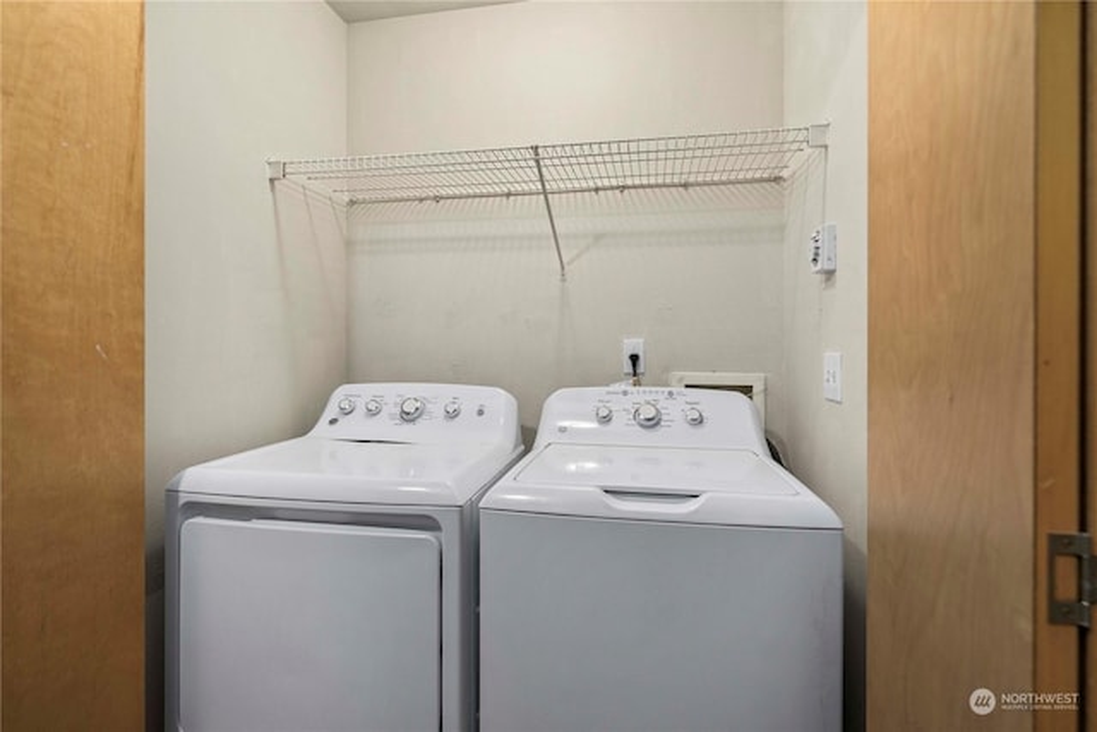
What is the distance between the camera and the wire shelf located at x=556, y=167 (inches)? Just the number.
70.3

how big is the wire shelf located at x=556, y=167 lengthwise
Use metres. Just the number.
1.693

